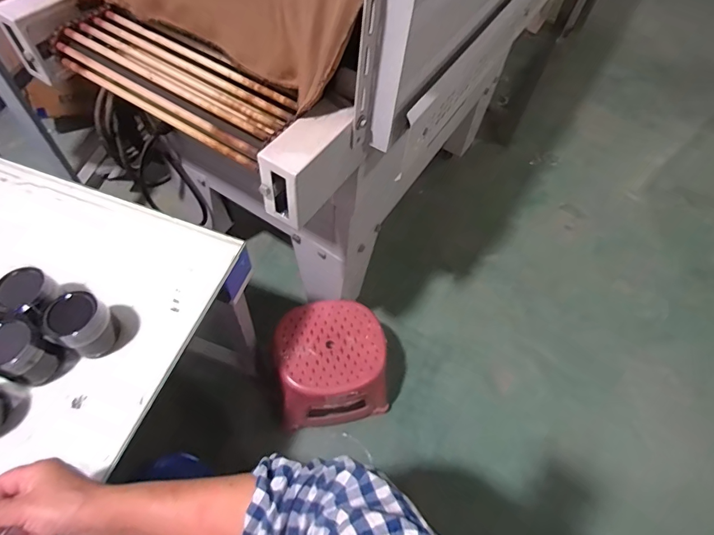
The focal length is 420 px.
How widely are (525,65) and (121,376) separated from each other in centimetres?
199.7

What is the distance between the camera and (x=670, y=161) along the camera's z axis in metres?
1.65

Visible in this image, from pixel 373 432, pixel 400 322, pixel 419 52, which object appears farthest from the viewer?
pixel 400 322

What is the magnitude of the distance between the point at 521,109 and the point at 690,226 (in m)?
0.71

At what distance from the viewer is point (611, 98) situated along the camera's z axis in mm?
1905

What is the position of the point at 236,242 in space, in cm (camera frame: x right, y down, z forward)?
(-19.5, -4.0, 67.7)

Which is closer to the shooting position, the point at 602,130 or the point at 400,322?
the point at 400,322

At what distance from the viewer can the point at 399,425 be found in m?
1.11

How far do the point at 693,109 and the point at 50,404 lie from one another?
2452 mm

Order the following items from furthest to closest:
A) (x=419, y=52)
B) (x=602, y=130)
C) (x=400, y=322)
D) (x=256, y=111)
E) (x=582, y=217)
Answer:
(x=602, y=130) > (x=582, y=217) > (x=400, y=322) > (x=256, y=111) > (x=419, y=52)

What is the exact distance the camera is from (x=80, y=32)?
665mm

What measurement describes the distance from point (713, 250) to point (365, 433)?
1.31 m

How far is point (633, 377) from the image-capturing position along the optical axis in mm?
1225

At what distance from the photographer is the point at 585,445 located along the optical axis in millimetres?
1126

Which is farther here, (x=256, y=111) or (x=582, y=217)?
(x=582, y=217)

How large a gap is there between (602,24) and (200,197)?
211.7 centimetres

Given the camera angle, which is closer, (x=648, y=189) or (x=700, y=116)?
(x=648, y=189)

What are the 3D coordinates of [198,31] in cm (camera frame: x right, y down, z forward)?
(-23.4, -34.8, 61.9)

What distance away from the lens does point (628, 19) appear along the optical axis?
82.28 inches

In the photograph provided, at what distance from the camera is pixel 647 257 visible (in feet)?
4.73

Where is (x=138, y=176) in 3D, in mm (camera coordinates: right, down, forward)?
(-540, -226, 1032)

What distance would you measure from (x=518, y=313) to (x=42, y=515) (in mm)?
1179

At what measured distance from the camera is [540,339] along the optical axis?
48.09 inches
